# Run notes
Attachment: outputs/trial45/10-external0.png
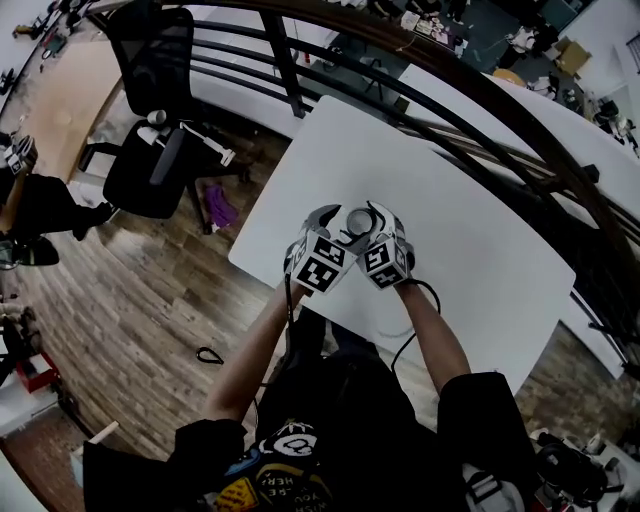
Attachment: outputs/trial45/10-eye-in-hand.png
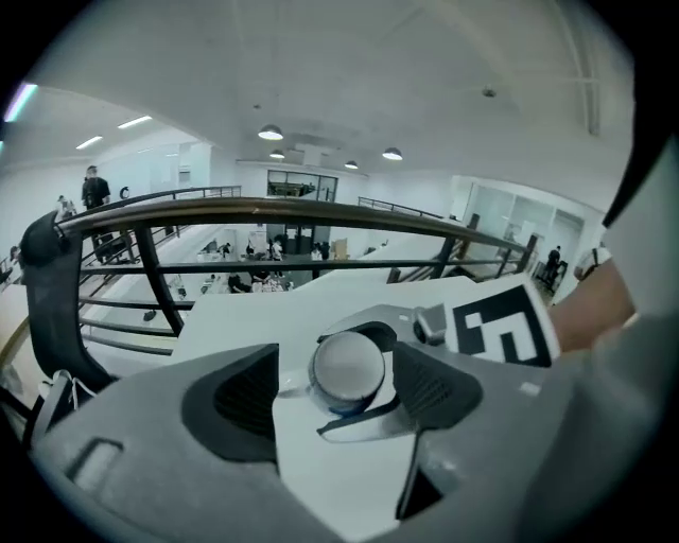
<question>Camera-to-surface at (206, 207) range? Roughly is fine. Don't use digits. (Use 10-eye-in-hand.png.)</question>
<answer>thirty-seven centimetres</answer>
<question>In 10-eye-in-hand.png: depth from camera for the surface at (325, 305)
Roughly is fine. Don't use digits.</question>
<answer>forty-four centimetres</answer>
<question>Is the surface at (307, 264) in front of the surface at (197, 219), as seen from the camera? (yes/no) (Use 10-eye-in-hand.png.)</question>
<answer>no</answer>
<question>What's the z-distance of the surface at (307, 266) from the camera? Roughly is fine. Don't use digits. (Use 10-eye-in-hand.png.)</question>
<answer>sixty-two centimetres</answer>
